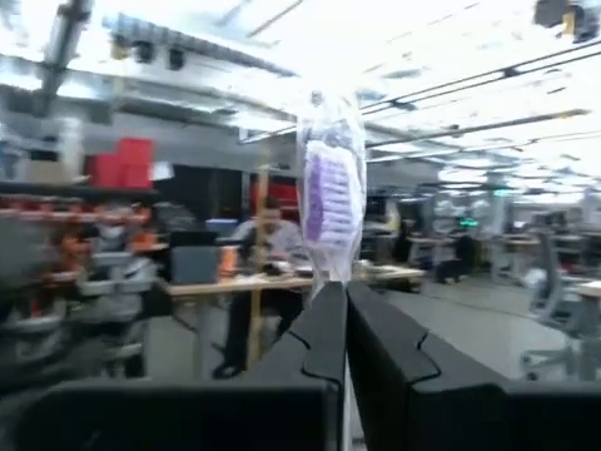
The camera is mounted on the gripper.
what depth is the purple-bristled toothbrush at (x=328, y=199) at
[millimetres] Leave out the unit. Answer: 109
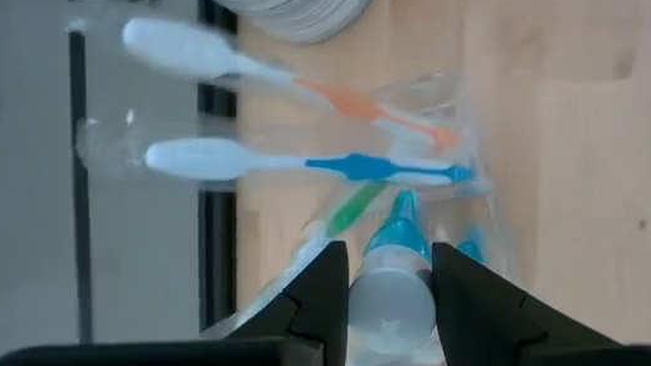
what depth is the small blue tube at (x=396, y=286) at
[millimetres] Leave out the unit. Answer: 90
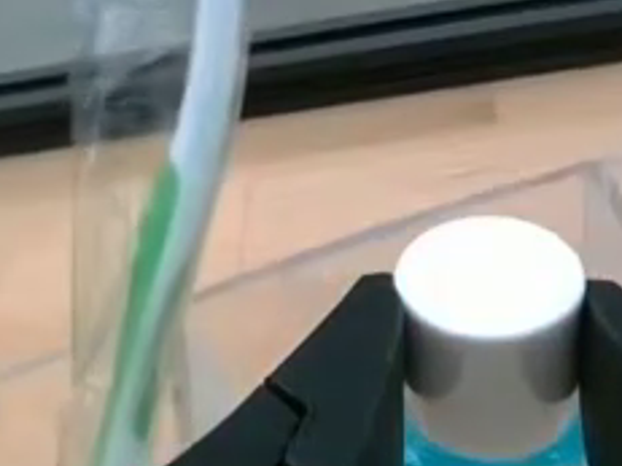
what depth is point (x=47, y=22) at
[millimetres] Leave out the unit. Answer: 1968
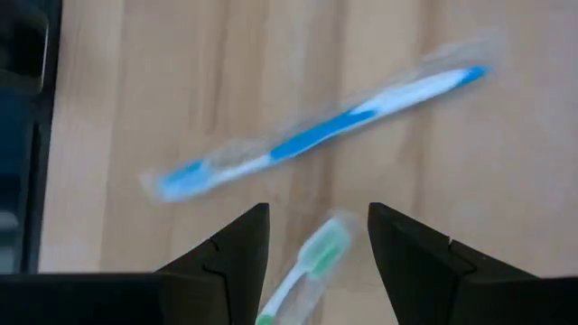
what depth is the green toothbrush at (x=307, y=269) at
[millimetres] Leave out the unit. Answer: 157
